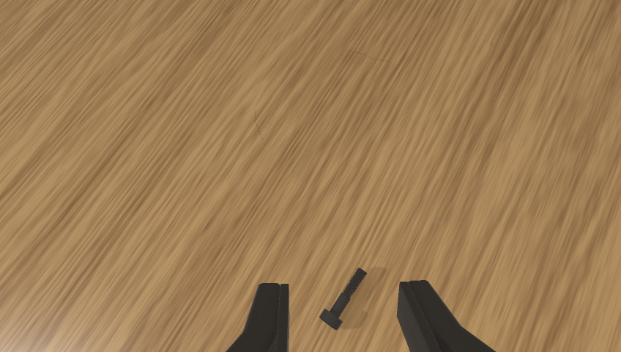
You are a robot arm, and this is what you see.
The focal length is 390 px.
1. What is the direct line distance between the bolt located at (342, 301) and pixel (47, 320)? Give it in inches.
7.3in
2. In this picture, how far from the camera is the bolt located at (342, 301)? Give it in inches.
7.9in
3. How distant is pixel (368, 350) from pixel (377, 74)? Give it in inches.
6.8in
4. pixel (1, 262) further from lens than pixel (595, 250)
Yes
